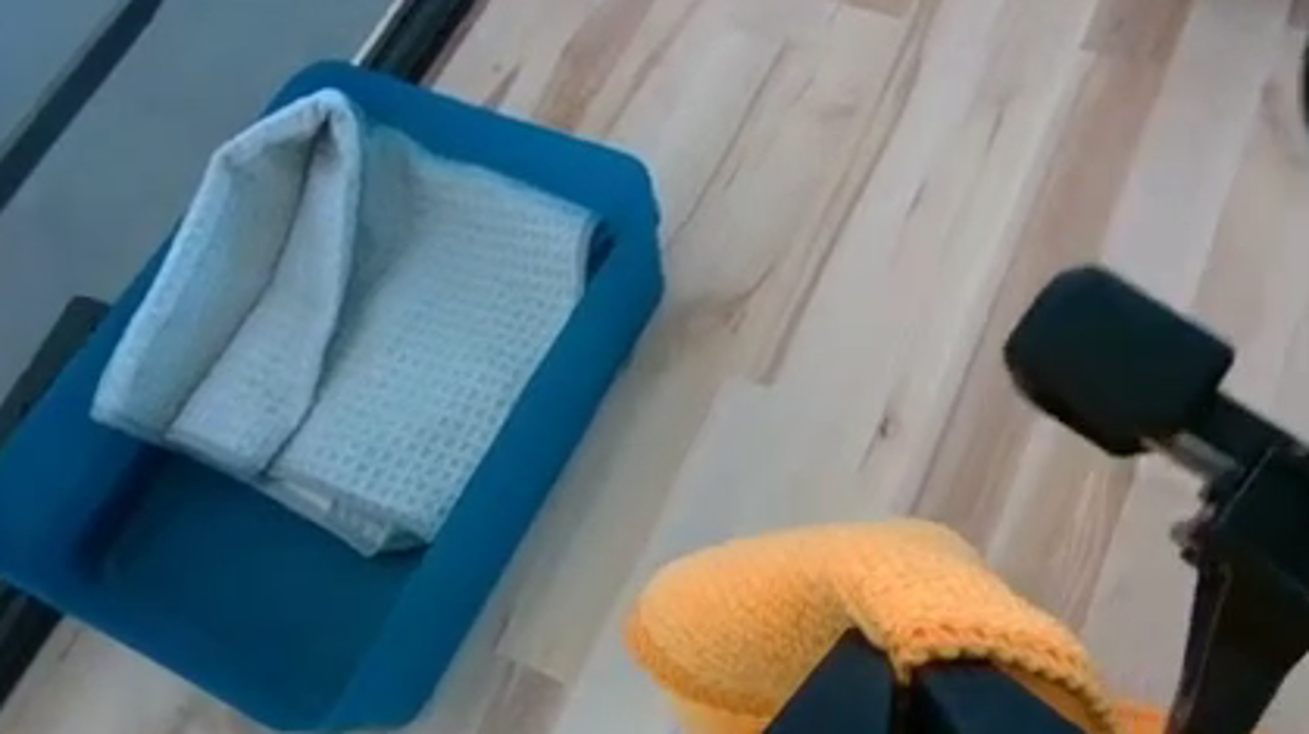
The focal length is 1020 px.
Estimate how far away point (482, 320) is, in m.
0.447
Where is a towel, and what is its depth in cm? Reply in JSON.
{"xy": [745, 607], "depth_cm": 11.9}
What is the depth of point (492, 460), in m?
0.368
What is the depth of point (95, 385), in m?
0.408
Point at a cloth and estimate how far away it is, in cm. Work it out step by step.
Position in the image: (363, 295)
Opposite edges: (266, 489), (432, 153)
Span in the image = √((432 − 266)² + (489 − 153)²) = 375 px
Physical span ≈ 16.8 cm
Depth = focal length × physical span / span in the image = 1020 × 16.8 / 375 = 45.7 cm
